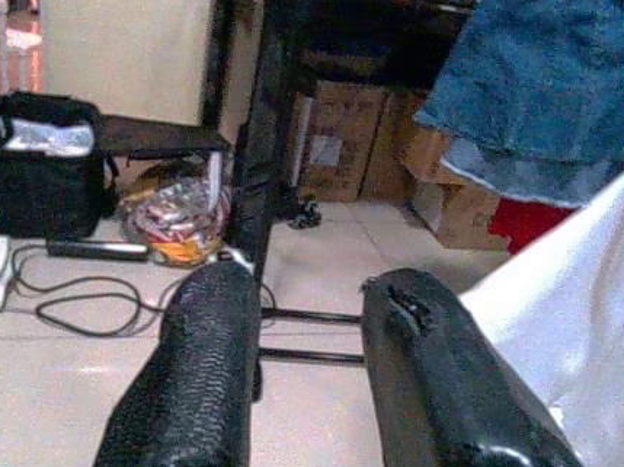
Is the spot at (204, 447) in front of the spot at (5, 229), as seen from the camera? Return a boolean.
true

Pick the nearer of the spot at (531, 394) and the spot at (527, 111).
spot at (531, 394)

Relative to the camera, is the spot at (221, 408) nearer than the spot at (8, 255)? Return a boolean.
true

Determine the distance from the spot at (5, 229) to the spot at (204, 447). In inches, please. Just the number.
60.2

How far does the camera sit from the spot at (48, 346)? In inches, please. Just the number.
44.8

